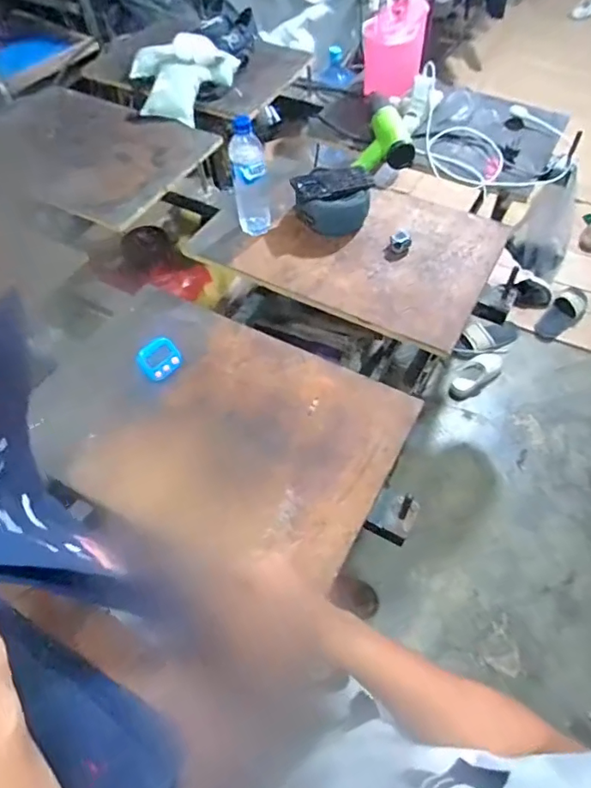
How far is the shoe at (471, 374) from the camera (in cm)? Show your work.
Opposite edges: (449, 397), (499, 355)
Actual size across the line of sight ≈ 24.2 cm
Size in the image = √((499 - 449)² + (397 - 355)²) = 65 px
Focal length ≈ 490 px
Distance = focal length × actual size / size in the image = 490 × 24.2 / 65 = 182.4 cm
